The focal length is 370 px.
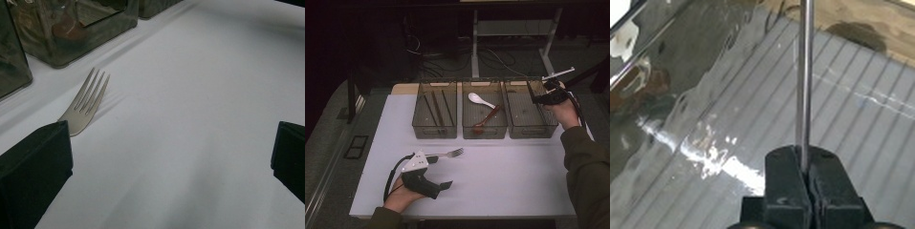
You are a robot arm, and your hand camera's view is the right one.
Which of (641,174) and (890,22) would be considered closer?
(641,174)

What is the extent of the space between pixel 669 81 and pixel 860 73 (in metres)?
0.118

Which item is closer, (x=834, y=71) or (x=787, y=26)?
(x=834, y=71)

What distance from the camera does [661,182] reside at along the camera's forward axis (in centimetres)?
20.0

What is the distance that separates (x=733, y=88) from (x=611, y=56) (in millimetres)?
89

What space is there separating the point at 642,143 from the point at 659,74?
3.6 centimetres

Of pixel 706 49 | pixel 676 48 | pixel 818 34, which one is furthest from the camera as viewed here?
pixel 818 34

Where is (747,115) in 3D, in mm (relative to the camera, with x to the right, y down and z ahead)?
(-9, 1, 220)

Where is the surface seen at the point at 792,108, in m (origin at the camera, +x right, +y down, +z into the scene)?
(0.018, -0.003, 0.222)

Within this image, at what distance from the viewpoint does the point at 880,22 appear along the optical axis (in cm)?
23.4

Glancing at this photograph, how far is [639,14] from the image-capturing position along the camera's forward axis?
0.163 meters

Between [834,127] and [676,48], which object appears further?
[834,127]

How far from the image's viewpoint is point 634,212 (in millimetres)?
192

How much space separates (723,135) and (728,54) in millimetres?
48

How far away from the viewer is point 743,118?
0.219m

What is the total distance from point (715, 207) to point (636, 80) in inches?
3.01

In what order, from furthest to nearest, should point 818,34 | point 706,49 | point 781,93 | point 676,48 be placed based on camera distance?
point 818,34, point 781,93, point 706,49, point 676,48

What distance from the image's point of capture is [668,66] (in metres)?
0.178

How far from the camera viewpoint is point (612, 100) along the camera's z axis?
0.157 m

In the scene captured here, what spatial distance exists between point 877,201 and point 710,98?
112 mm

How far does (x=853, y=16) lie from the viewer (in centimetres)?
24.1

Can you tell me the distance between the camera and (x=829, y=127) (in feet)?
0.700

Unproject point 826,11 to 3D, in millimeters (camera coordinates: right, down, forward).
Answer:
(42, -68, 248)
